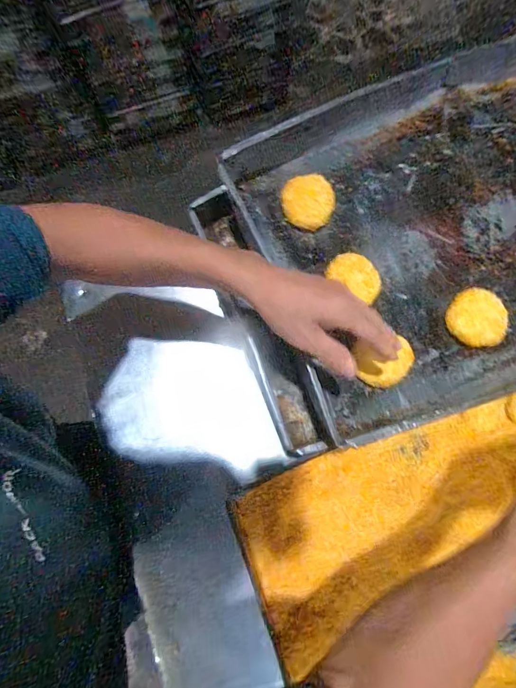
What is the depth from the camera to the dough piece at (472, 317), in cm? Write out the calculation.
Opposite edges: (444, 317), (508, 317)
Physical size across the line of sight ≈ 7.6 cm
Apparent size = 508 - 444 = 64 px
Focal length ≈ 350 px
Depth = focal length · physical size / apparent size = 350 · 7.6 / 64 = 41.6 cm
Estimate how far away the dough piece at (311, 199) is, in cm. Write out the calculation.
Opposite edges: (310, 173), (310, 231)
Physical size across the line of sight ≈ 7.2 cm
Apparent size = 231 - 173 = 58 px
Depth = focal length · physical size / apparent size = 350 · 7.2 / 58 = 43.4 cm
